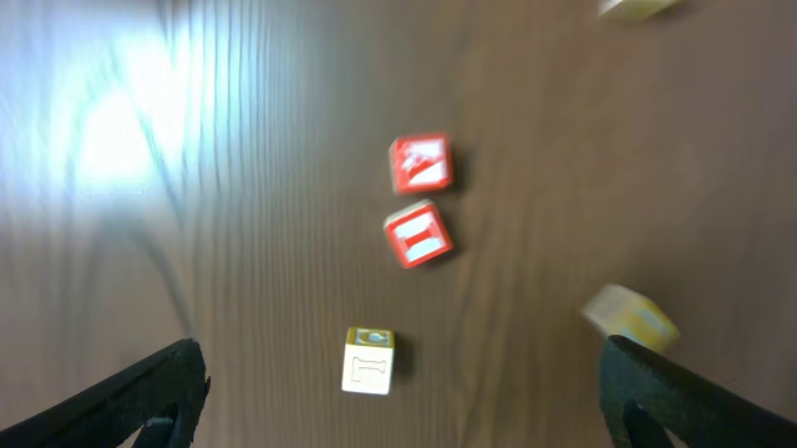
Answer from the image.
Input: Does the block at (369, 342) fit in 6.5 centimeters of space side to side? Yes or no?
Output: Yes
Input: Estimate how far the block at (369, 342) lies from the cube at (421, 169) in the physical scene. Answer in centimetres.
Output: About 11.2 centimeters
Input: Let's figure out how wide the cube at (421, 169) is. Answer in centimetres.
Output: About 3.4 centimeters
